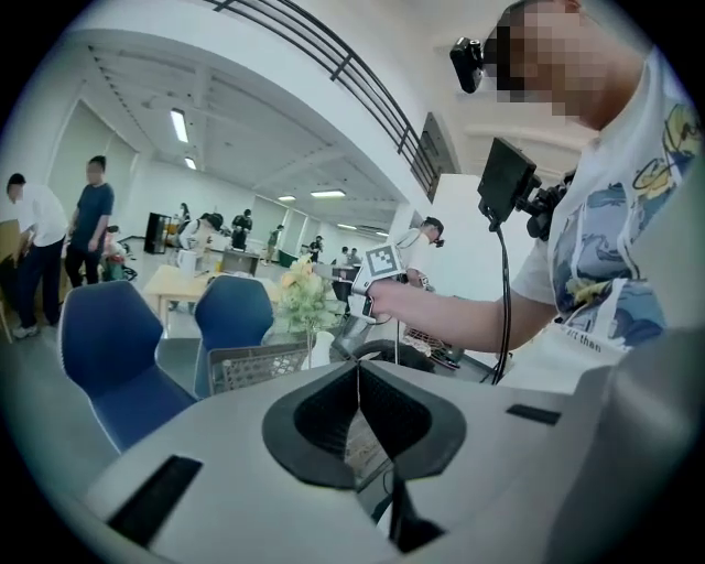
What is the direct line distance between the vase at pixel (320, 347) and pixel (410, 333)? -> 66.5 inches.
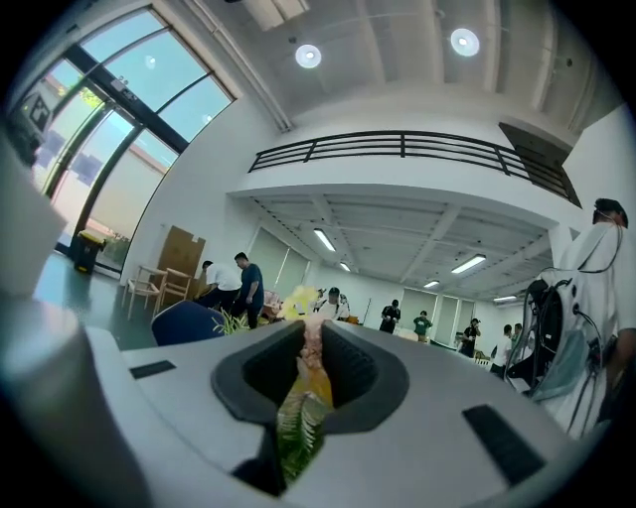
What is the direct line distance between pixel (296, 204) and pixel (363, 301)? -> 154.9 inches.
